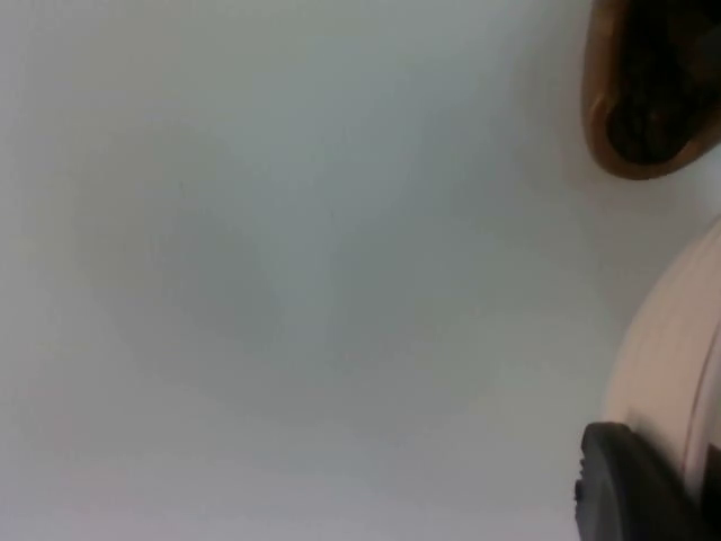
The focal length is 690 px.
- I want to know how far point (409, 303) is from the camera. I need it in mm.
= 249
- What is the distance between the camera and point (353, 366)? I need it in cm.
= 24.7
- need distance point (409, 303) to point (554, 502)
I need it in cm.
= 8.7
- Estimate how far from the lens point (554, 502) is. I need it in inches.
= 9.7
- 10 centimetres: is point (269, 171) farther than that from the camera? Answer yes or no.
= Yes
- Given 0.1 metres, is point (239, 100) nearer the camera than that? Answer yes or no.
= No
